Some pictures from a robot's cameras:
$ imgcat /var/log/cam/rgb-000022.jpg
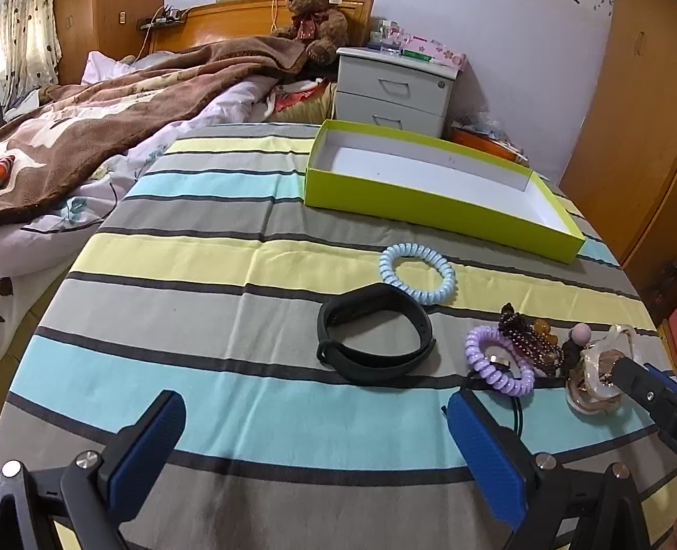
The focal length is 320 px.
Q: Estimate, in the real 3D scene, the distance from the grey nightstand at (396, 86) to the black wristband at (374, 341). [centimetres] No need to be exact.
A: 100 cm.
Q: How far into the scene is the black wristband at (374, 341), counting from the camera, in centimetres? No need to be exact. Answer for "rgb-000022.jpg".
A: 17 cm.
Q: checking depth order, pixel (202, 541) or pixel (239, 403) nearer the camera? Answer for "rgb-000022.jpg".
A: Pixel (202, 541).
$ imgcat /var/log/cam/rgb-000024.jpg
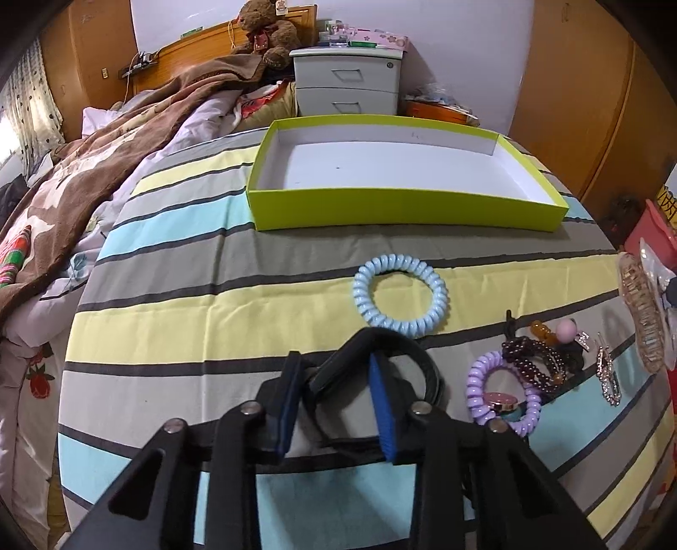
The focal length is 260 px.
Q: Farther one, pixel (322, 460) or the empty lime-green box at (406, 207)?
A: The empty lime-green box at (406, 207).
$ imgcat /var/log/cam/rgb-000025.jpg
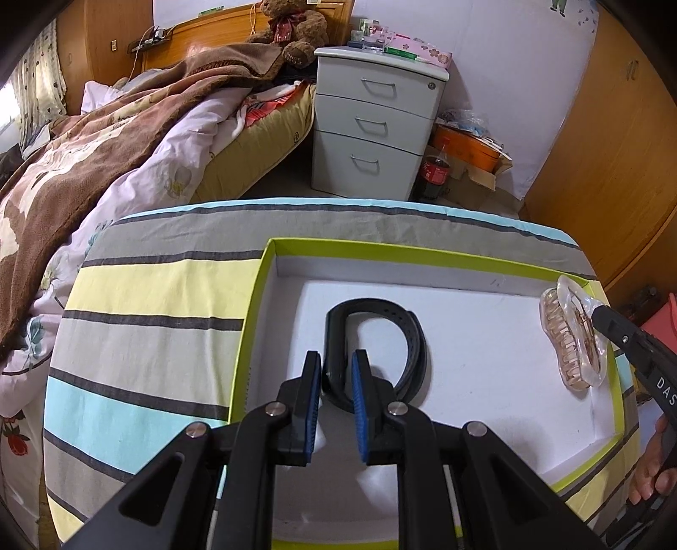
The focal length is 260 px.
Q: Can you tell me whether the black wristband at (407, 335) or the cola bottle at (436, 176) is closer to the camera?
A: The black wristband.
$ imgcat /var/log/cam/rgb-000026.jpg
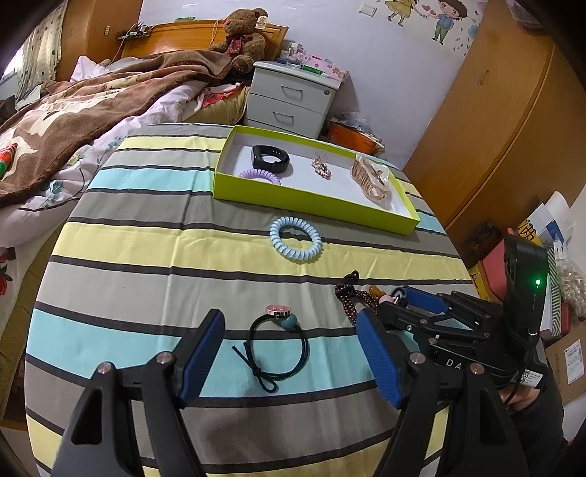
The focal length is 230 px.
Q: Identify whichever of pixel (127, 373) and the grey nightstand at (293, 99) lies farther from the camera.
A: The grey nightstand at (293, 99).
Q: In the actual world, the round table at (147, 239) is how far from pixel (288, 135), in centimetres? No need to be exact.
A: 26 cm.
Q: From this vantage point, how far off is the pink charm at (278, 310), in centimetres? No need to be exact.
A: 17 cm.
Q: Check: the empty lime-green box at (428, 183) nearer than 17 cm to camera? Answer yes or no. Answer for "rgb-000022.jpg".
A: No.
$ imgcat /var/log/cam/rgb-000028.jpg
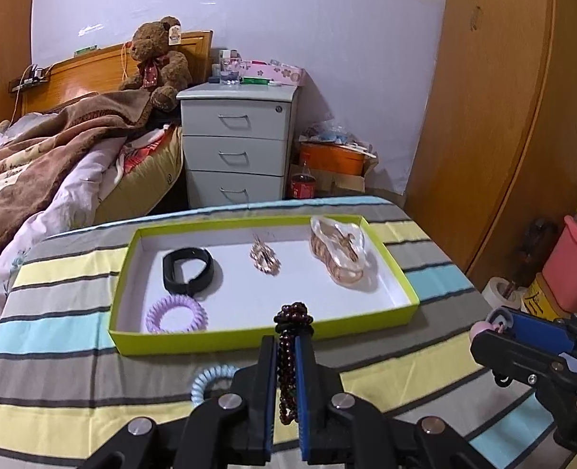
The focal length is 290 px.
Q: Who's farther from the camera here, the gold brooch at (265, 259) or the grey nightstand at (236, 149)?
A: The grey nightstand.
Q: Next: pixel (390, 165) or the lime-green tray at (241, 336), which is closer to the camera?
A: The lime-green tray at (241, 336).
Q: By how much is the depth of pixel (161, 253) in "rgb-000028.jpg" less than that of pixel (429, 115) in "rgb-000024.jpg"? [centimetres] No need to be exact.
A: 59 cm.
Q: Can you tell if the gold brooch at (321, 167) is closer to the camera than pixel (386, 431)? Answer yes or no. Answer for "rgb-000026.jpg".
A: No.
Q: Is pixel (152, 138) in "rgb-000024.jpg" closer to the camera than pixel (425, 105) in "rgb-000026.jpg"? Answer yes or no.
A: Yes.
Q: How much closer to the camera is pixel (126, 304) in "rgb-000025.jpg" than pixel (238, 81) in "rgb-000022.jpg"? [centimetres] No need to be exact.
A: 57 cm.
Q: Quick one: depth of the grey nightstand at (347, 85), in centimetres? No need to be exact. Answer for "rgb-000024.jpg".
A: 72 cm.
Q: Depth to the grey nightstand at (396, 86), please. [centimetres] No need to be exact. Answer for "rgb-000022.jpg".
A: 90 cm.
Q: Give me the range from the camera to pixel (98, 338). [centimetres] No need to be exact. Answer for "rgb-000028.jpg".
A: 22 cm.
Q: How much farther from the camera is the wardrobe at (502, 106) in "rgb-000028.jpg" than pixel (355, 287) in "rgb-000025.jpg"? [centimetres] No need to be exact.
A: 42 cm.
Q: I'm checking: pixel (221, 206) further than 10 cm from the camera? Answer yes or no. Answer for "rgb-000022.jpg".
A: Yes.
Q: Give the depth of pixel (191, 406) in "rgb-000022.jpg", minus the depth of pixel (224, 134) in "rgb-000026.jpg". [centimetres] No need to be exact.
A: -21 cm.
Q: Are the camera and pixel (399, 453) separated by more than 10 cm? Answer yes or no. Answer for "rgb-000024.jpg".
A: No.
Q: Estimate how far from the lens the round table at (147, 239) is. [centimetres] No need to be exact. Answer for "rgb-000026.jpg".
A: 18 cm.
